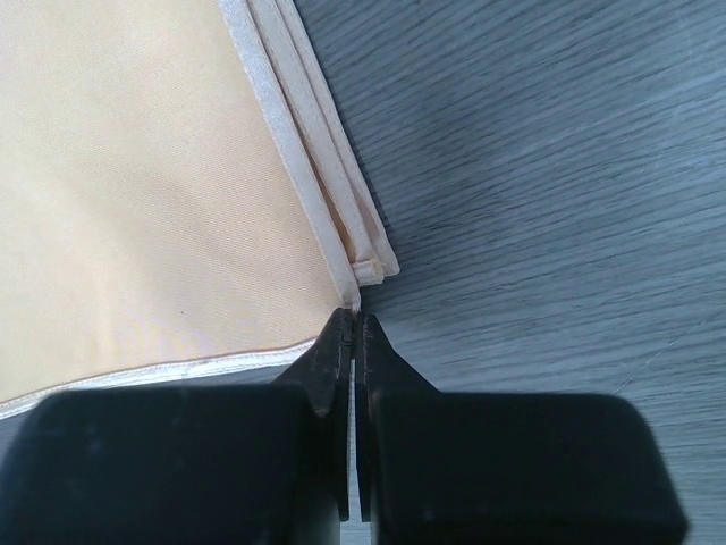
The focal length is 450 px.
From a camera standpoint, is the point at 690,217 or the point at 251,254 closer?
the point at 690,217

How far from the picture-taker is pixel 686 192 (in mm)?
109

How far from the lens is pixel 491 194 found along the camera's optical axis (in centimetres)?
12.4

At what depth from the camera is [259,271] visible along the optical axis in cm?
15.9

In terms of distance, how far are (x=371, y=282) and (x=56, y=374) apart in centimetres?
19.2

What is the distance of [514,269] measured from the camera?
0.434 ft

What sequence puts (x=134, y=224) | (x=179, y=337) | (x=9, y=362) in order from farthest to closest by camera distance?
(x=9, y=362)
(x=179, y=337)
(x=134, y=224)

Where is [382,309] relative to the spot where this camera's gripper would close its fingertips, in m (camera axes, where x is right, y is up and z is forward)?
(0.009, 0.005, 0.004)

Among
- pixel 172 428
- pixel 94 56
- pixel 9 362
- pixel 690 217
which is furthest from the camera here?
pixel 9 362

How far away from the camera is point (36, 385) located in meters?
0.24

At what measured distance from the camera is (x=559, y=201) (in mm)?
120

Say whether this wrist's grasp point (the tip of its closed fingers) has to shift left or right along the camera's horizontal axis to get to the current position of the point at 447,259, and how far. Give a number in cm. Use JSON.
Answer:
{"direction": "right", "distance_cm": 2.8}

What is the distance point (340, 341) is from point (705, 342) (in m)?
0.10

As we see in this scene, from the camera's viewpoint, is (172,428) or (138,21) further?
(138,21)

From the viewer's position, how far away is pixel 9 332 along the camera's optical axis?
22.8cm

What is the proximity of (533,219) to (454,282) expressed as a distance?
1.21 inches

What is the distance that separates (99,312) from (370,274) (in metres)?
0.13

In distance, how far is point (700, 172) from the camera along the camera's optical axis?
106mm

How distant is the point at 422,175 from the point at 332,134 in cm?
2.8

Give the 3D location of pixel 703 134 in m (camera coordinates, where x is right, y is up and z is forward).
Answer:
(0.079, 0.032, 0.103)

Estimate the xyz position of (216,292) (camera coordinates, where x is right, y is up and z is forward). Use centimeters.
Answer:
(-5.7, -0.8, 17.0)

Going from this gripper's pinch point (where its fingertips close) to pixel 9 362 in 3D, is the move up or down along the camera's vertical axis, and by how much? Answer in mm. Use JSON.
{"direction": "down", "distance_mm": 32}

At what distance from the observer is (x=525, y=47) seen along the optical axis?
0.346 feet

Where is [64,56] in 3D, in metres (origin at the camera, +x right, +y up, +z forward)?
(-0.098, 0.071, 0.144)

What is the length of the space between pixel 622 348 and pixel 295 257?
107mm

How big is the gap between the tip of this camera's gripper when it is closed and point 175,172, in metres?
0.08

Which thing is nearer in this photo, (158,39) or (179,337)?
(158,39)
